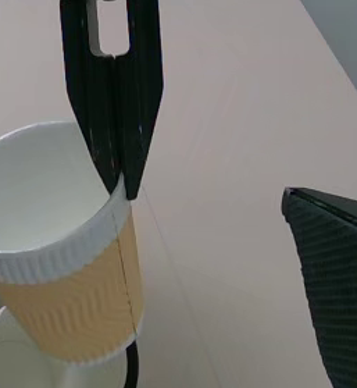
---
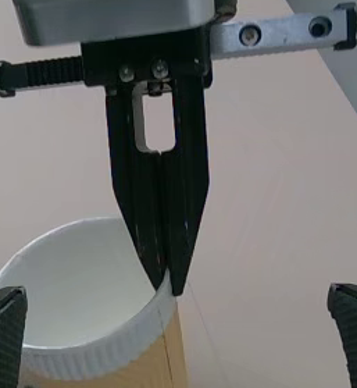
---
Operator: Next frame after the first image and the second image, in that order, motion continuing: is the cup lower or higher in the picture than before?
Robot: Lower
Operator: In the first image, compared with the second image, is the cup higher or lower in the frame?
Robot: Higher
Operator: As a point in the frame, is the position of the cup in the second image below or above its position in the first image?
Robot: Below
